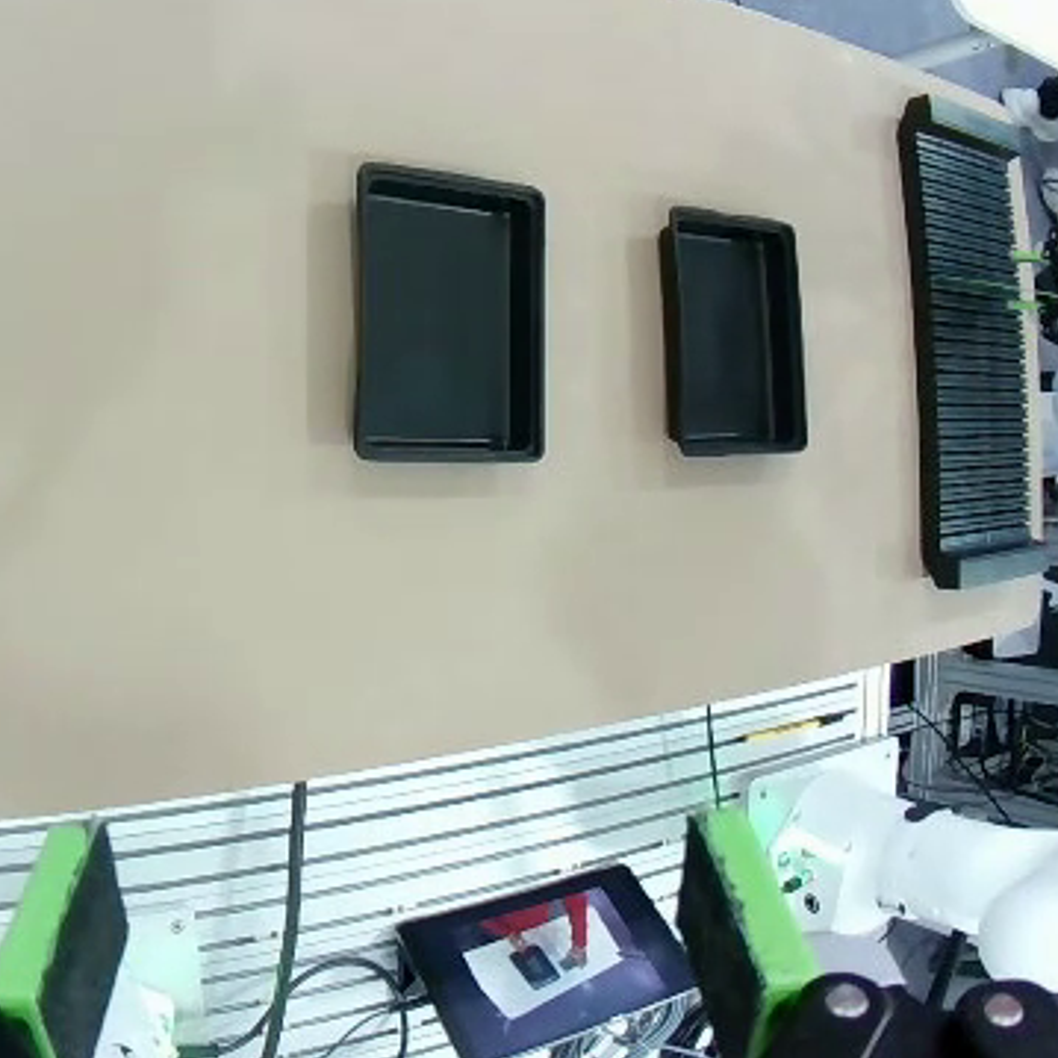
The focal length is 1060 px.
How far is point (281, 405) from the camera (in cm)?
66.1
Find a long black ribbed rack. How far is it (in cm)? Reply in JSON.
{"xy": [953, 151], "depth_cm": 93.4}
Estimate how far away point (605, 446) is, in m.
0.774
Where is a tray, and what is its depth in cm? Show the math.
Position in the image: (732, 278)
Opposite edges: (728, 217), (737, 453)
Size in the image = sqrt((737 - 728)**2 + (453 - 217)**2) = 236 px
Real size ~ 18.9 cm
Depth = focal length * real size / size in the image = 1060 * 18.9 / 236 = 84.9 cm
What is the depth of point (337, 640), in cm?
68.3
